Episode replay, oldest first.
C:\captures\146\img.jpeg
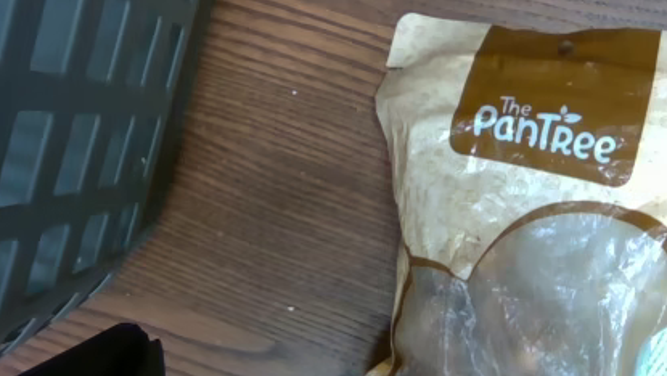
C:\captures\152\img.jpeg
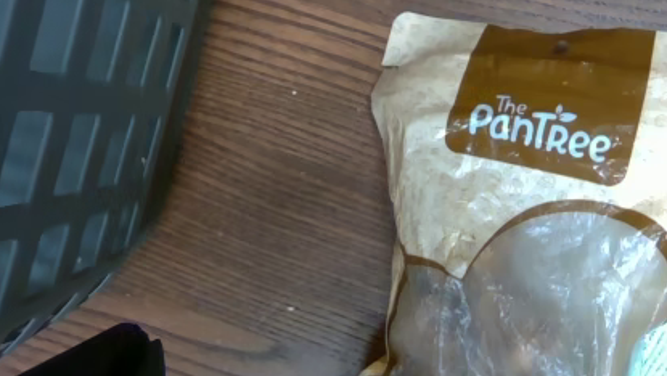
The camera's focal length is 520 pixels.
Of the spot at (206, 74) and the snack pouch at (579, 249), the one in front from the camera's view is the snack pouch at (579, 249).
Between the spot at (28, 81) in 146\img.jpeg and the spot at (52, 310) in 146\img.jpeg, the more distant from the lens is the spot at (52, 310) in 146\img.jpeg.
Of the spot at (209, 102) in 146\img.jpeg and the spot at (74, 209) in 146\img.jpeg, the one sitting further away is the spot at (209, 102) in 146\img.jpeg.
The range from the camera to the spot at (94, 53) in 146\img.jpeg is 15.8 centimetres.
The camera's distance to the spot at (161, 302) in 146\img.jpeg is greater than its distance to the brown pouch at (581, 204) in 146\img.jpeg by 9.6 centimetres.
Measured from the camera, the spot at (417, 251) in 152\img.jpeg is 20.4 centimetres away.
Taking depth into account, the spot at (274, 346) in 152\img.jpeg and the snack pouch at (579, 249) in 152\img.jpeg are 15.8 centimetres apart.
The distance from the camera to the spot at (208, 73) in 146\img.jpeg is 26.3 centimetres.
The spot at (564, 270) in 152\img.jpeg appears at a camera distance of 18.3 centimetres.
